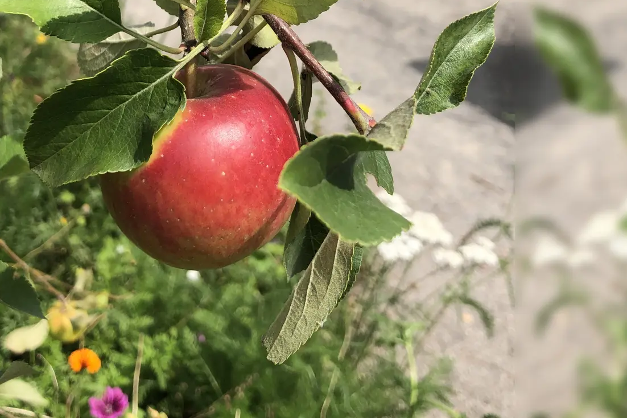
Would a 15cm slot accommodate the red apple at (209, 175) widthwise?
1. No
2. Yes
2
